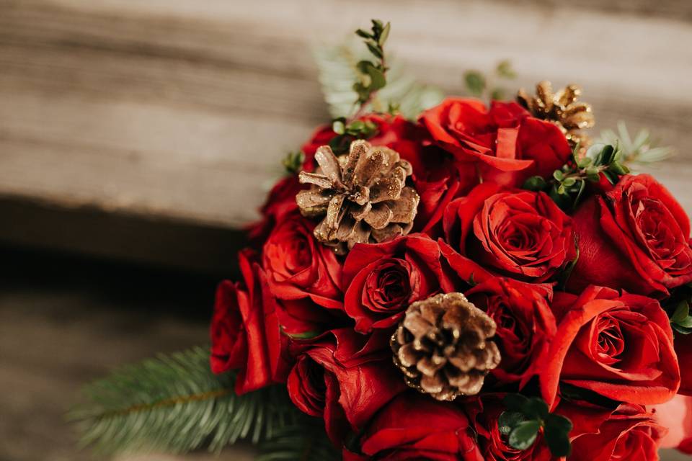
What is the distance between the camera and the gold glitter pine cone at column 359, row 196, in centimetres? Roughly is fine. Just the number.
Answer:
27
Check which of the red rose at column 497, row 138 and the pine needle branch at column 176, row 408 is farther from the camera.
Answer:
pine needle branch
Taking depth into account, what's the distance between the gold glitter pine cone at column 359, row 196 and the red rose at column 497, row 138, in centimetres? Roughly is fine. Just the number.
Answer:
6
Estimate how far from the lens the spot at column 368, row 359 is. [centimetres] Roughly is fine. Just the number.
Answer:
26
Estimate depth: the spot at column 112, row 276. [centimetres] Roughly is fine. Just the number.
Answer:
49
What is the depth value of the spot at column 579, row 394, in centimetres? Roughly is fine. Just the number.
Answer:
25
